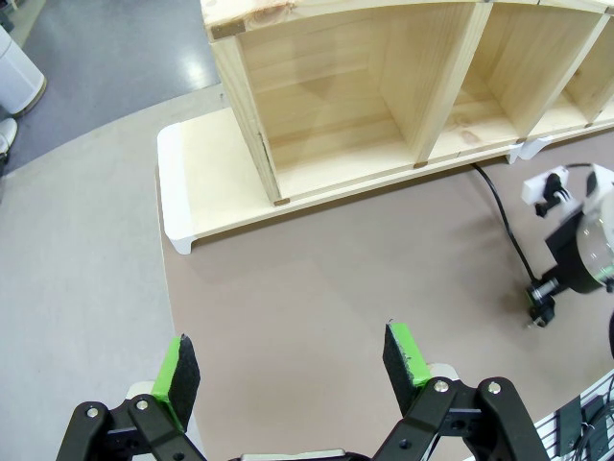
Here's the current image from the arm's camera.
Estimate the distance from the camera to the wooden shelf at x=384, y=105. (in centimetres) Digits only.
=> 47.5
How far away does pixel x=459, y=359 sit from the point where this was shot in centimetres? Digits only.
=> 42.2
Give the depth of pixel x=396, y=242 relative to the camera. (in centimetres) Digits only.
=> 48.0
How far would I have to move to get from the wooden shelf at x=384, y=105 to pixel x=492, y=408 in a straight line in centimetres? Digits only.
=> 46.4
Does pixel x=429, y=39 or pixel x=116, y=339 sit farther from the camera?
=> pixel x=116, y=339
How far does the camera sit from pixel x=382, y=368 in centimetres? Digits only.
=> 42.7
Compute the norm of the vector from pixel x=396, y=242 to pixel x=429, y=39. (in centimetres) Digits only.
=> 27.6
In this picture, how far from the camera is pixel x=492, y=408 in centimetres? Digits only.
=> 8.1
